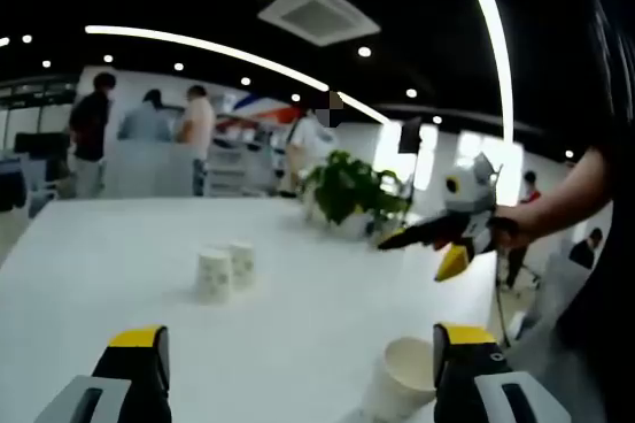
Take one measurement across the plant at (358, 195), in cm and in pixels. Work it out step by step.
Physical size ≈ 35.2 cm
Edges: (309, 174), (398, 212)
Apparent size = √((398 - 309)² + (212 - 174)²) = 97 px
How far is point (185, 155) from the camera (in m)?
1.106
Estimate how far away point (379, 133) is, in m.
5.582
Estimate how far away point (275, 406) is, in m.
0.217
